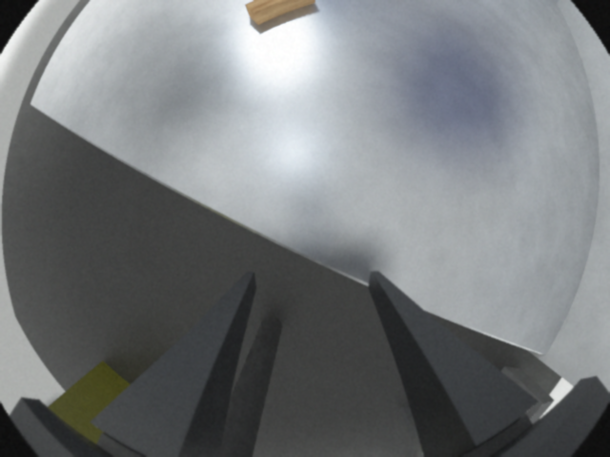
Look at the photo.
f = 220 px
What depth would a depth sensor at the camera report for the point at (175, 66)?

approximately 11.6 cm

From where this photo was taken, how far away is the point at (404, 252)?

approximately 12.7 cm

How far off is the block seen at (273, 9) from the point at (248, 347)?

approximately 104.5 cm

Depth-wise, the point at (248, 347) or the block seen at (273, 9): which comes first?

the block seen at (273, 9)

